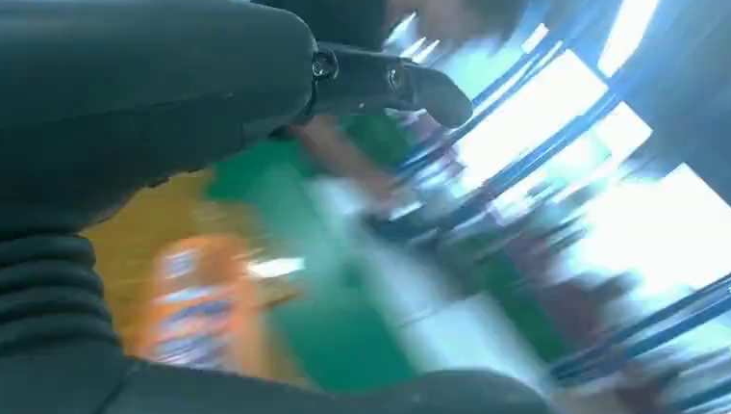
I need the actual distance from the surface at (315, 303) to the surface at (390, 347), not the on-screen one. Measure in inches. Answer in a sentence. The distance from the surface at (315, 303) to the surface at (390, 347) is 6.0 in.
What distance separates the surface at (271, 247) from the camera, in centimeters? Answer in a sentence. From where the picture was taken, the surface at (271, 247) is about 54.2 cm away.
